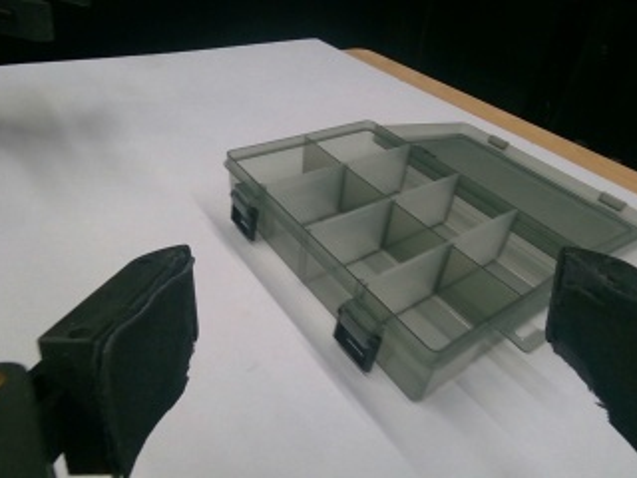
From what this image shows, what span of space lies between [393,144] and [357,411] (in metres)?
0.215

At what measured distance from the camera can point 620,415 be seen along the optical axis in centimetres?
7.2

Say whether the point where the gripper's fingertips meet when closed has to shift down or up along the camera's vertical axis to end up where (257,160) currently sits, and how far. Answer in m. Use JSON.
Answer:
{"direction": "up", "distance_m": 0.062}

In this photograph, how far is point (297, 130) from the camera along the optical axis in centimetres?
42.7

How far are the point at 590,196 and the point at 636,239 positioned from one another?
6.0cm

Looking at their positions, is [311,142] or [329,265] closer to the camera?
[329,265]

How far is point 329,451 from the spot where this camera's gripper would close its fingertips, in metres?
0.111

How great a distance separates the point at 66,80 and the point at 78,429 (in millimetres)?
516

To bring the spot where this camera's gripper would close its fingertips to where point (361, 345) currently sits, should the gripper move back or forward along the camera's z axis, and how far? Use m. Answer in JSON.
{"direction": "forward", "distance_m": 0.092}

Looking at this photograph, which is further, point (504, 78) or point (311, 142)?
point (504, 78)

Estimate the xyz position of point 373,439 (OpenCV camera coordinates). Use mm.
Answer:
(24, 88, 189)

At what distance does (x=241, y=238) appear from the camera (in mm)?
291

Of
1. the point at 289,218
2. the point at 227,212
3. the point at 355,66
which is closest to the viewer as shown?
the point at 289,218

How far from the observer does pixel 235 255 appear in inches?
10.87

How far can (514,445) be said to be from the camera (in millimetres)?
191

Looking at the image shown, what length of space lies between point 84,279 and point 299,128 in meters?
0.251

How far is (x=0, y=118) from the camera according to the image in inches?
15.57

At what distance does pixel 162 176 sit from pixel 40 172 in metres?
0.089

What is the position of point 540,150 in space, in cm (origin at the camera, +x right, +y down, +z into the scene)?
(22.7, -9.0, 43.2)

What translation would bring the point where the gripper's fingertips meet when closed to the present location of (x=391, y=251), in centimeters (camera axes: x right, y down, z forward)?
(3.5, 0.2, 17.1)

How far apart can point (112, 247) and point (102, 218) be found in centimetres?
3.5

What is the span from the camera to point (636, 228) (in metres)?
0.327

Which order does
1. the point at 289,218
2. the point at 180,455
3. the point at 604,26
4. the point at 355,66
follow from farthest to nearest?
the point at 604,26
the point at 355,66
the point at 289,218
the point at 180,455

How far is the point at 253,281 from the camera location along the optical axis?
0.851 ft

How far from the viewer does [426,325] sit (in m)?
0.240

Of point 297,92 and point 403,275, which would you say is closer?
point 403,275

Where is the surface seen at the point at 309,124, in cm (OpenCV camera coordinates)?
(-0.9, -11.6, 44.0)
